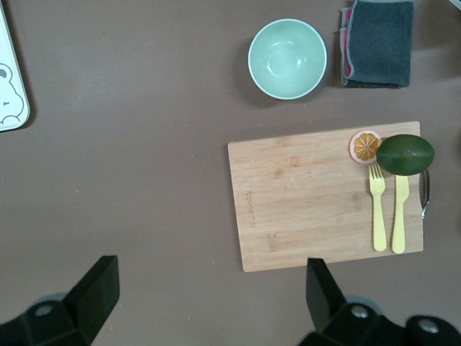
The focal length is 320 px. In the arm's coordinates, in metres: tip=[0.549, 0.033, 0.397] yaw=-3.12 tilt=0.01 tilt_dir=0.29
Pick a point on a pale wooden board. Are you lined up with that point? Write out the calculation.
Pale wooden board: at (303, 199)
Spot straight below the gripper: (230, 157)
Offset right in the image ≈ 0.124 m
Offset up in the image ≈ -0.076 m
Image right, in the arm's axes = (cos(yaw), sin(yaw)) = (cos(-3.12), sin(-3.12)) = (-1.000, -0.022)
Image up, in the arm's axes = (-sin(yaw), cos(yaw)) = (0.022, -1.000)
Move = offset right × image right + offset up × image up = 0.124 × (-1.000, -0.022) + (-0.076) × (0.022, -1.000) = (-0.126, 0.073) m
Target = tip + move = (0.549, 0.033) + (-0.126, 0.073) = (0.423, 0.106) m
Distance to move = √((-0.126)² + 0.073²) = 0.146 m
Lined up (within 0.02 m)? 0.146 ≥ 0.02, so no
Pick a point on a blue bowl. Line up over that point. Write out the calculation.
Blue bowl: at (287, 57)
Spot straight below the gripper: (230, 157)
Offset right in the image ≈ 0.094 m
Offset up in the image ≈ 0.164 m
Image right, in the arm's axes = (cos(yaw), sin(yaw)) = (cos(-3.12), sin(-3.12)) = (-1.000, -0.022)
Image up, in the arm's axes = (-sin(yaw), cos(yaw)) = (0.022, -1.000)
Move = offset right × image right + offset up × image up = 0.094 × (-1.000, -0.022) + 0.164 × (0.022, -1.000) = (-0.090, -0.166) m
Target = tip + move = (0.549, 0.033) + (-0.090, -0.166) = (0.459, -0.133) m
Distance to move = √((-0.090)² + (-0.166)²) = 0.189 m
Lined up before moving (within 0.02 m)? 0.189 ≥ 0.02, so no
